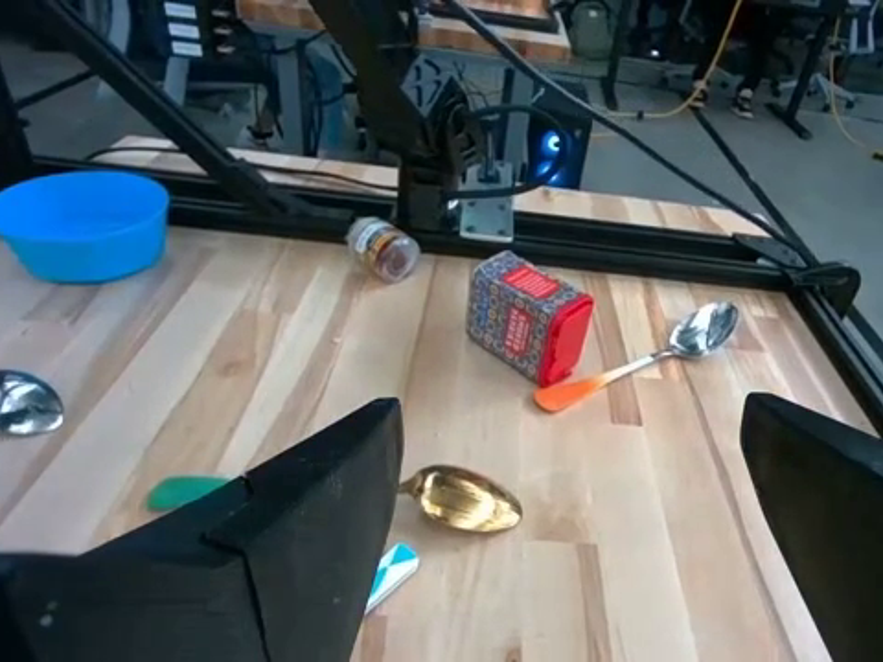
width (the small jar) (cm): 4.2
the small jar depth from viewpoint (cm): 50.2
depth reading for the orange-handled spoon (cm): 48.2
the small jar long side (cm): 6.2
